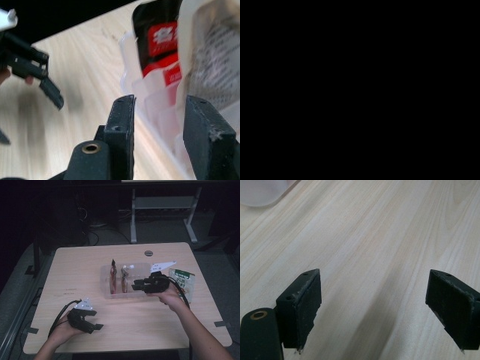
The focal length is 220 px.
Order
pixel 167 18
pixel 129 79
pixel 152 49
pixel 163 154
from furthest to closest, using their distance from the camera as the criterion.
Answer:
pixel 129 79
pixel 163 154
pixel 152 49
pixel 167 18

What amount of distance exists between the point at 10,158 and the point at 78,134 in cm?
8.9

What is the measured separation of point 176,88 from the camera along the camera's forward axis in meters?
0.20

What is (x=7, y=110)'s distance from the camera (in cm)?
35.5

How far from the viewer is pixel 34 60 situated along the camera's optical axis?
0.947 feet

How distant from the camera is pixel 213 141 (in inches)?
2.72

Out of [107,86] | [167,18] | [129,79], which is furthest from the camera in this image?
[107,86]

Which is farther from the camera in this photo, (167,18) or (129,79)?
(129,79)

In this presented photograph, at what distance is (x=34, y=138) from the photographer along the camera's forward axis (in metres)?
0.29

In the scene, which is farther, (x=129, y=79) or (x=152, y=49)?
(x=129, y=79)

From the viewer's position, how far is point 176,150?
0.17 m

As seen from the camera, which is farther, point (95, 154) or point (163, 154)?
point (163, 154)

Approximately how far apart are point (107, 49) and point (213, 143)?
0.35 meters

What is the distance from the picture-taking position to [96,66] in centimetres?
37.4

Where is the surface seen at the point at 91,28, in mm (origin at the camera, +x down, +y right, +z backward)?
(-133, -59, -484)

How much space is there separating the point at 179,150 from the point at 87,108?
0.17 meters

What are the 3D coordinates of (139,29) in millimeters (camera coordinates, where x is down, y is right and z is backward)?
(-43, 14, -157)

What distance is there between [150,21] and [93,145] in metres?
0.11

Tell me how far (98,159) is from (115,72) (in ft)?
0.95

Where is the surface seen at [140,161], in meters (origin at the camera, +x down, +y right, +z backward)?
(0.074, 0.022, -0.227)

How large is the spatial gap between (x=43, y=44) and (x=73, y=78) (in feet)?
0.56

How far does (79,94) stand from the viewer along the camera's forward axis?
33.3cm

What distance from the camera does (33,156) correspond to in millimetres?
272
